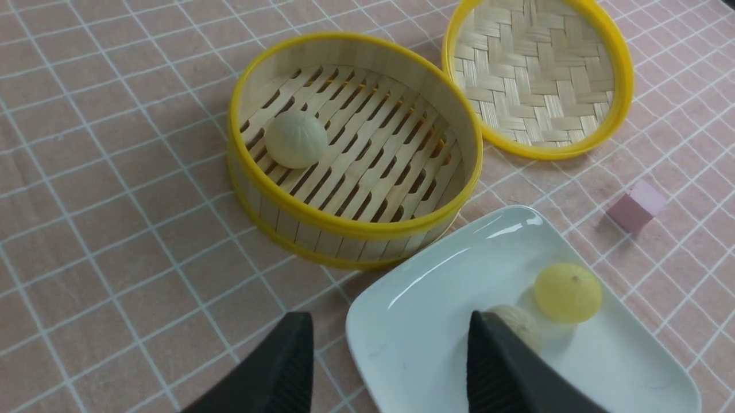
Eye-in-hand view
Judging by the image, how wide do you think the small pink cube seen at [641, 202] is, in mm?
47 millimeters
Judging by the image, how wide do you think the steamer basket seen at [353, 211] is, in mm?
206 millimeters
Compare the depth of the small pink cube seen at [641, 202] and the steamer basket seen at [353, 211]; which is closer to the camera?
the steamer basket
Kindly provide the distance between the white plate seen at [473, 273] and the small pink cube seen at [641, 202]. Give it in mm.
198 millimeters
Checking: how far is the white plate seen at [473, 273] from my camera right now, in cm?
44.4 centimeters
